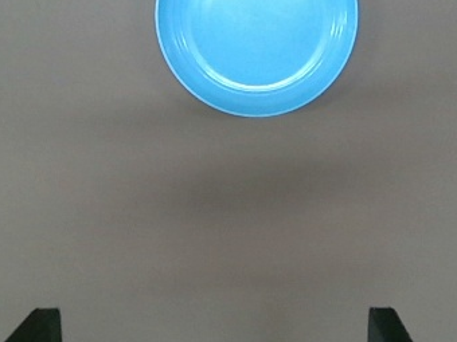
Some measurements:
the blue plate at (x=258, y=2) alignment move from the gripper's centerline - 0.019 m to the right; 0.151 m up
the blue plate approach depth from the jaw tips - 0.372 m
